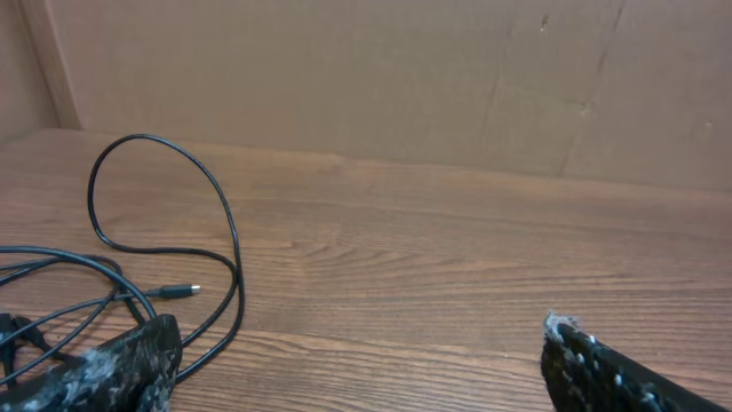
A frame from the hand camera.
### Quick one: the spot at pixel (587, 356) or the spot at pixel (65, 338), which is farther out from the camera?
The spot at pixel (65, 338).

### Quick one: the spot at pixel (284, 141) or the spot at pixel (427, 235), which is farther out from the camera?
The spot at pixel (284, 141).

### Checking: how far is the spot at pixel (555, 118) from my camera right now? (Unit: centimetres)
58.1 centimeters.

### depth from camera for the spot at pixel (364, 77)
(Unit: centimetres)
56.5 centimeters.

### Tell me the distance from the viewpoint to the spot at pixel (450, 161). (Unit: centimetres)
62.1 centimeters.

